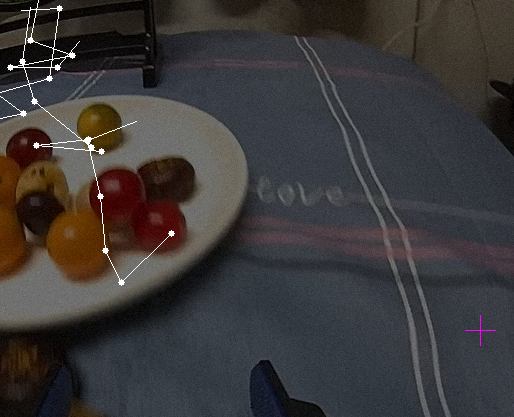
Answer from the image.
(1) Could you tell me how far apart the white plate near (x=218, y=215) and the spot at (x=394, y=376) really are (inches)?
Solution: Somewhere around 5.1 inches.
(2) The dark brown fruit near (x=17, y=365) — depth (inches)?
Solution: About 5.1 inches.
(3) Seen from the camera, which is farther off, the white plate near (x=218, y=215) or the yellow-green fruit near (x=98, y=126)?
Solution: Probably the yellow-green fruit.
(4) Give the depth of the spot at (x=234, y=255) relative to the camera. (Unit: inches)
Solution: About 8.8 inches from the camera.
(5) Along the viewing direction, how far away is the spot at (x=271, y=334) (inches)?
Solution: Depth: 7.2 inches.
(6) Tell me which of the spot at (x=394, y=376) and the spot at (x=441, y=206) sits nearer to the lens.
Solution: The spot at (x=394, y=376) is the nearer one.
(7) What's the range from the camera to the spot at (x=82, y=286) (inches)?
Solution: It's 7.6 inches away.
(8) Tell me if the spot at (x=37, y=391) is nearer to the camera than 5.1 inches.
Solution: yes
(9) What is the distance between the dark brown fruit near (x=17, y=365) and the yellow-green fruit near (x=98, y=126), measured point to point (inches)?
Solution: Around 8.2 inches, point to point.
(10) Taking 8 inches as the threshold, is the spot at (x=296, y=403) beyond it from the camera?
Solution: no
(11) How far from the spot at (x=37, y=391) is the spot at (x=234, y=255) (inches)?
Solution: Around 6.0 inches.
